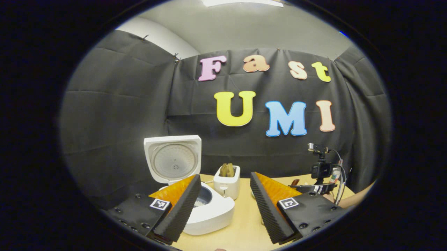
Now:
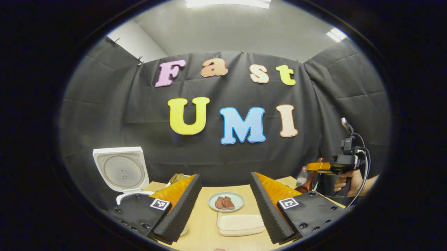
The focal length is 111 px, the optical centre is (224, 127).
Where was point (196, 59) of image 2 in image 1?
[236, 55]
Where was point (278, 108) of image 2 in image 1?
[317, 103]
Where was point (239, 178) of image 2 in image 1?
[282, 170]
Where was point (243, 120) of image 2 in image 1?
[287, 113]
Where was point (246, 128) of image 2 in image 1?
[289, 122]
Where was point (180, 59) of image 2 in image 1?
[220, 55]
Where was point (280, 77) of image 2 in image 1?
[316, 74]
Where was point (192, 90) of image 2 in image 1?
[237, 84]
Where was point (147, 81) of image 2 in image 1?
[189, 76]
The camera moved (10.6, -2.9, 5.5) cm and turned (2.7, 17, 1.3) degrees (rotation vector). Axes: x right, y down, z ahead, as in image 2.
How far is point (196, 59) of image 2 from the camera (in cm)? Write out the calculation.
Match in image 1: (236, 55)
Lens distortion: too large to triangulate
Depth ≈ 90.5 cm
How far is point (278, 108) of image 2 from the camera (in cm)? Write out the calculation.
Match in image 1: (317, 103)
Lens distortion: too large to triangulate
Depth ≈ 88.0 cm
